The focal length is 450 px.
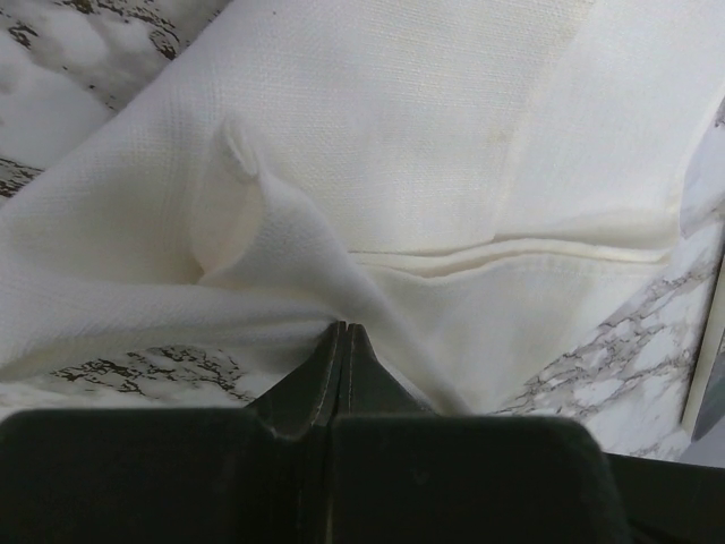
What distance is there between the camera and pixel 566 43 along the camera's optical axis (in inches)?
6.06

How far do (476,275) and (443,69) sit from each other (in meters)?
0.081

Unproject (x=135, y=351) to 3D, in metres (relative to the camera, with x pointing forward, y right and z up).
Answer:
(0.127, -0.066, -0.021)

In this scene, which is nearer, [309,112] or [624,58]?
[309,112]

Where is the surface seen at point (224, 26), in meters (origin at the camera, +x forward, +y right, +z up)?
(0.100, -0.032, 0.057)

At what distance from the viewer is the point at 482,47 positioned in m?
0.138

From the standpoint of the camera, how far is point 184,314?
4.77 inches

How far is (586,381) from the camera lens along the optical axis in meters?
0.317

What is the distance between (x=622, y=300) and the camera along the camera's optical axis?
0.788ft

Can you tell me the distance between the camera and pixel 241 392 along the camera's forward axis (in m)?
0.155

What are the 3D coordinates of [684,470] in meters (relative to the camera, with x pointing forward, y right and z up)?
(0.116, 0.084, -0.051)

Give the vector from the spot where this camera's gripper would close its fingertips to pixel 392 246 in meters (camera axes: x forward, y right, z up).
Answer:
(0.006, 0.016, 0.030)

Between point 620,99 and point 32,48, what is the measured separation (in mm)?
199

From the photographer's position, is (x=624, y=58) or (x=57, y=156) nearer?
(x=57, y=156)

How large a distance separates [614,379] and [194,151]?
0.354 metres

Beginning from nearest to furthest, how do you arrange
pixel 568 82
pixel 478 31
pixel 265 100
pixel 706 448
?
1. pixel 265 100
2. pixel 478 31
3. pixel 568 82
4. pixel 706 448

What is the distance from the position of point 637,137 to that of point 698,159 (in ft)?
0.268

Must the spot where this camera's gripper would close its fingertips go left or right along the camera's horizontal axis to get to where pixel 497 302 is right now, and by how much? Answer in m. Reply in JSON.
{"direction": "right", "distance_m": 0.066}

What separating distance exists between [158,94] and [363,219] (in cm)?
6.8

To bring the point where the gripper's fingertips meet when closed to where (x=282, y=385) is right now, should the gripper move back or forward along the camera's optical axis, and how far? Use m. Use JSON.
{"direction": "back", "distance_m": 0.058}

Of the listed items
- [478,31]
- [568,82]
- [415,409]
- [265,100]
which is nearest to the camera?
[415,409]

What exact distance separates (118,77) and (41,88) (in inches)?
0.57

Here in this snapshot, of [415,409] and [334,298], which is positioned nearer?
[415,409]

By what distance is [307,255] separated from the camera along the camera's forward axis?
129 millimetres

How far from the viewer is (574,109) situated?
17.2 centimetres

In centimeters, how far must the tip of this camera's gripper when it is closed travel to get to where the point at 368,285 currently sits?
1.8

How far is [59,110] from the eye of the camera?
0.304 ft
